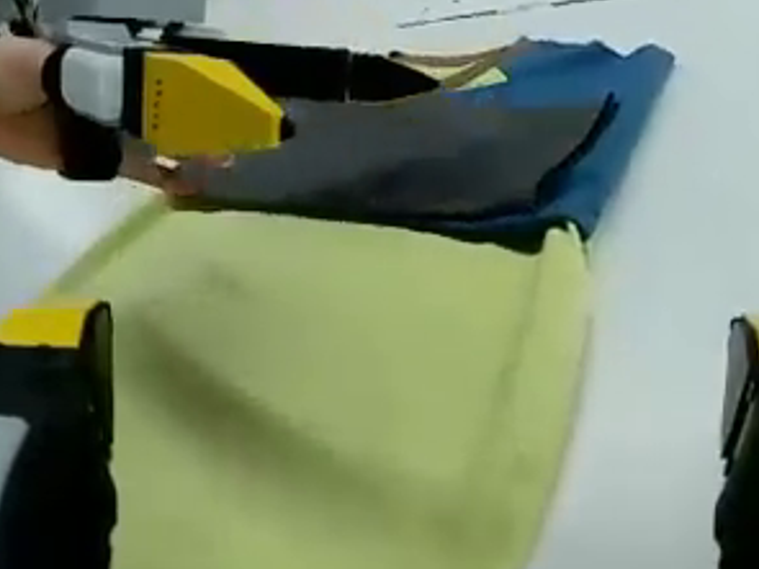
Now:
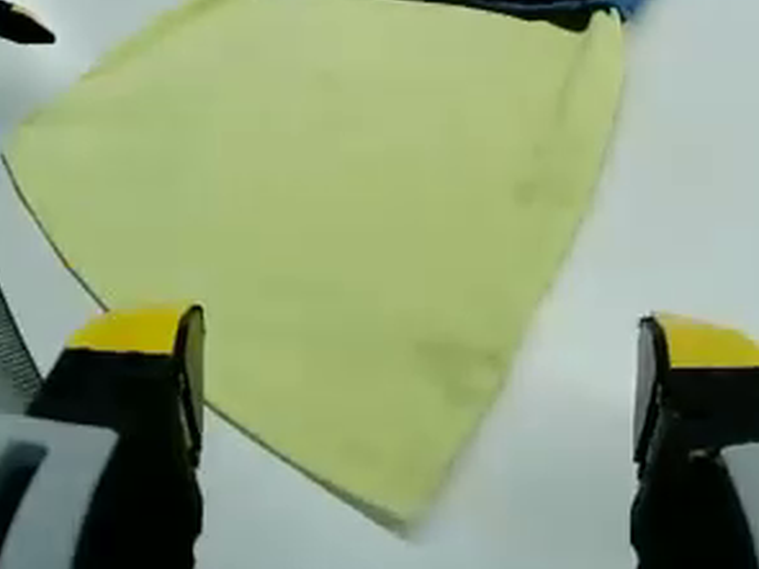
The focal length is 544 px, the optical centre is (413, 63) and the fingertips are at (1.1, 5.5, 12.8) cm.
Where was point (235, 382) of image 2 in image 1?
out of view
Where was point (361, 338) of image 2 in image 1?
out of view
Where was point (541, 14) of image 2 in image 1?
[487, 234]
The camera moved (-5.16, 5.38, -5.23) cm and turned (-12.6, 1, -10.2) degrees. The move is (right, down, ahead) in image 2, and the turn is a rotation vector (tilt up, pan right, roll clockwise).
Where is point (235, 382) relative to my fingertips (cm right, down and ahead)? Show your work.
In image 1: out of view, so can't triangulate
Depth by eye: about 14.8 cm
Right of the camera: about -5.8 cm
Down from the camera: about 10.4 cm
Offset = (right, down, depth) - fingertips = (-5.8, 10.4, 14.8) - (1.1, 5.5, 12.8) = (-6.9, 4.9, 2.0) cm
Between the fingers? no
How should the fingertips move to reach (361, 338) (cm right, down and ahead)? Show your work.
In image 1: out of view, so can't triangulate
Depth by eye: about 15.6 cm
Right of the camera: about -1.7 cm
Down from the camera: about 8.7 cm
Offset = (right, down, depth) - fingertips = (-1.7, 8.7, 15.6) - (1.1, 5.5, 12.8) = (-2.8, 3.2, 2.8) cm
Between the fingers? no
